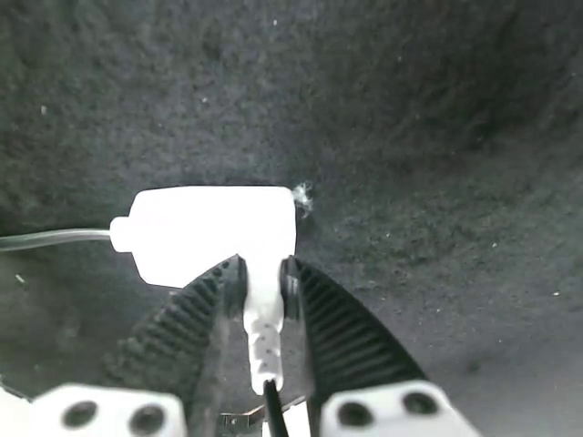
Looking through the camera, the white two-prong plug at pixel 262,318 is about 12.1 centimetres away.
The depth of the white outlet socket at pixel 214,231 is 12.9 centimetres.
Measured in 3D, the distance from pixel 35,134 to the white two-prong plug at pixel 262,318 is 8.1 centimetres.
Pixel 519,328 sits 18.2 centimetres from the camera.
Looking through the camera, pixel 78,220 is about 13.6 centimetres away.
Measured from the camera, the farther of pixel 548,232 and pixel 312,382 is pixel 548,232.
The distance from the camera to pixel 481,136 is 11.5 centimetres.
